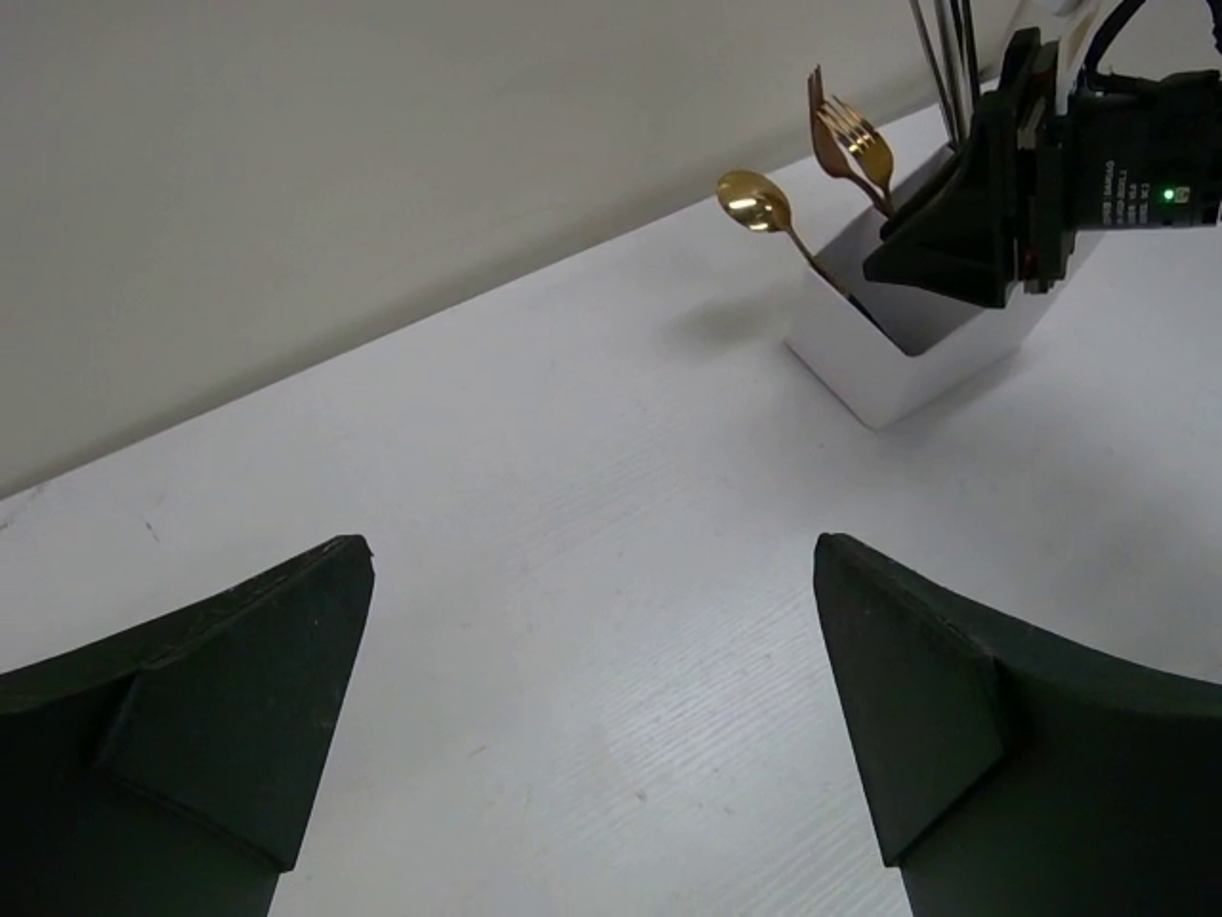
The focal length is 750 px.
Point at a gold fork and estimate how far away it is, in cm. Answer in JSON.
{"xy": [854, 132], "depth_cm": 41.2}
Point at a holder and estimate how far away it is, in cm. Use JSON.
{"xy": [930, 342], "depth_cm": 43.9}
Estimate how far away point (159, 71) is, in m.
0.324
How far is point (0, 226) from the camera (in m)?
0.333
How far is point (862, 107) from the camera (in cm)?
63.8
